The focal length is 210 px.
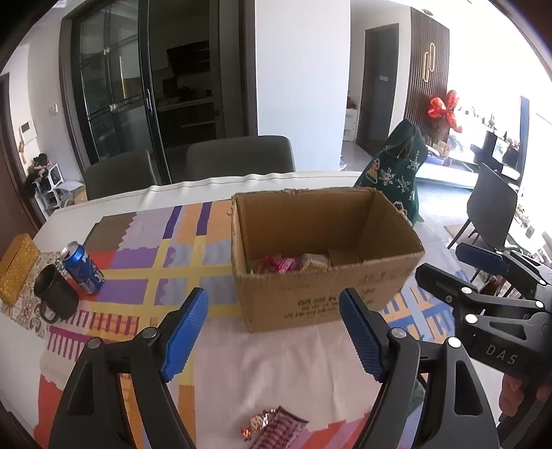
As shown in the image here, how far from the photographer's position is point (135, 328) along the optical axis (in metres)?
0.280

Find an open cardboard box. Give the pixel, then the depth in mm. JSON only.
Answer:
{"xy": [324, 294], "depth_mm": 228}

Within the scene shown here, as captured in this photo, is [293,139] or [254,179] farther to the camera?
[293,139]

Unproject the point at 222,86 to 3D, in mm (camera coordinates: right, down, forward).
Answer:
(-358, -1042, 1196)

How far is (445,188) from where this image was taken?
2.156m

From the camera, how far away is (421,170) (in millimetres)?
1867

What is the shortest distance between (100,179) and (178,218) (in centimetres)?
54.8

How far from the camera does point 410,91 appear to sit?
5.259ft

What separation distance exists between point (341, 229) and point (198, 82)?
349.3 centimetres

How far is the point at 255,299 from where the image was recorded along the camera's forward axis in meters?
0.218

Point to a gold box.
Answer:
[17,267]

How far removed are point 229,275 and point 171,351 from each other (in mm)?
312

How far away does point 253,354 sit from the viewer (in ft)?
0.877

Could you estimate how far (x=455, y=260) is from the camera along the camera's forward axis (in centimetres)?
37.8

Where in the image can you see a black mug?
(55, 294)

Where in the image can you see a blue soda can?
(82,267)

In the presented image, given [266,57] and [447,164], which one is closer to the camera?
[266,57]

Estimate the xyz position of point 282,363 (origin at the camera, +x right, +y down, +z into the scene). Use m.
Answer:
(0.013, 0.179, 0.257)

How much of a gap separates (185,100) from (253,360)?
349.5 cm

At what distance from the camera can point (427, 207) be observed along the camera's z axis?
1.801m

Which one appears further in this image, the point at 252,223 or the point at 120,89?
the point at 120,89

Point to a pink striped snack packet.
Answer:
(276, 430)
